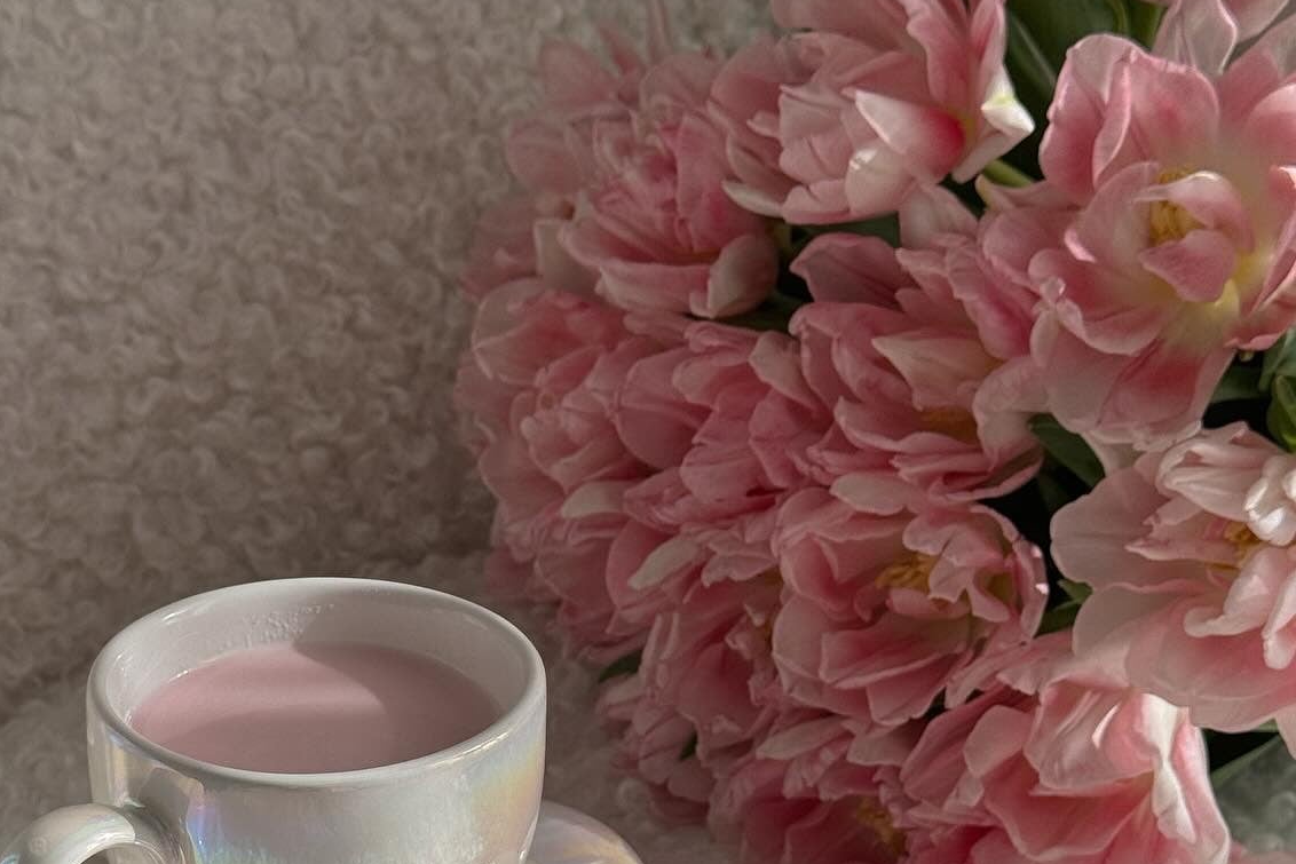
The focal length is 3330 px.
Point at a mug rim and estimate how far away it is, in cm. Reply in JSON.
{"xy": [322, 778], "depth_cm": 63.8}
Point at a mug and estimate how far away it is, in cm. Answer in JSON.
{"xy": [281, 834], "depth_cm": 64.2}
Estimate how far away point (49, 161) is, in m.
0.824
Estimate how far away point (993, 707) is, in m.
0.740
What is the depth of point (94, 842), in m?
0.633
